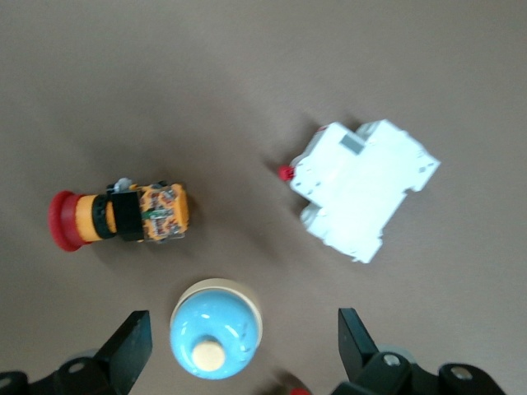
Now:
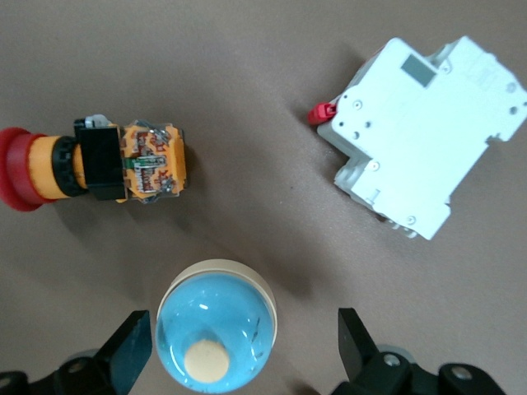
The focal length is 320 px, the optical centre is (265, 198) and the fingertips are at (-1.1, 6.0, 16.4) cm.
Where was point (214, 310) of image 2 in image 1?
[213, 318]
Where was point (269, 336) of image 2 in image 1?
[255, 335]
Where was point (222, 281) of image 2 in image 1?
[218, 296]
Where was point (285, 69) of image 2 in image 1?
[260, 134]
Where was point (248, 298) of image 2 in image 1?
[238, 308]
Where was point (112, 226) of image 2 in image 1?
[134, 257]
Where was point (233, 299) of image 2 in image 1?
[227, 310]
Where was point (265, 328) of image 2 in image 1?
[251, 330]
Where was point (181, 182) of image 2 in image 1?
[185, 224]
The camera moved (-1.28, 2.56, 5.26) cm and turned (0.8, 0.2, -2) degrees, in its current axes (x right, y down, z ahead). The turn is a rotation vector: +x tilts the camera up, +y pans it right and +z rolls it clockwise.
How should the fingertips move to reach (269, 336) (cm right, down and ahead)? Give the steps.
In image 1: (255, 335)
Lens distortion: small
Without the rotation = (255, 335) rotated by (-0.8, -0.2, 2) degrees = (249, 340)
Shift in x = 249 - 269 = -20 px
Pixels from centre = 249 - 265 = -16 px
Depth = (focal length × move right - pixels from centre × move ahead) / shift = (320 × (-1.28) - (-16) × 5.26) / (-20) = (-409.6 - (-84.16)) / (-20) = -325.44 / (-20) = 16.3 cm
Right of the camera = (x - centre x) × depth / focal length = (269 - 265) × 16.3 / 320 = 0.2 cm
Down from the camera = (y - centre y) × depth / focal length = (336 - 198) × 16.3 / 320 = 7.0 cm
From the fingertips = (right, down, depth) - fingertips = (0.2, 7.0, 16.3) - (-1.1, 6.0, 16.4) = (1.3, 1.0, -0.1) cm
Is that point where the fingertips would close? maybe
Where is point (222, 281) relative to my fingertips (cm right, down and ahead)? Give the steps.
In image 1: (218, 296)
Lens distortion: small
Without the rotation = (218, 296) rotated by (-0.8, -0.2, 2) degrees = (213, 299)
Shift in y = 299 - 281 = 18 px
Pixels from centre = 299 - 198 = 101 px
Depth = (focal length × move down - pixels from centre × move ahead) / shift = (320 × 2.56 - 101 × 5.26) / 18 = (819.2 - 531.26) / 18 = 287.94 / 18 = 16.0 cm
Right of the camera = (x - centre x) × depth / focal length = (222 - 265) × 16.0 / 320 = -2.1 cm
Down from the camera = (y - centre y) × depth / focal length = (281 - 198) × 16.0 / 320 = 4.2 cm
From the fingertips = (right, down, depth) - fingertips = (-2.1, 4.2, 16.0) - (-1.1, 6.0, 16.4) = (-1.0, -1.8, -0.4) cm
Is that point where the fingertips would close? no
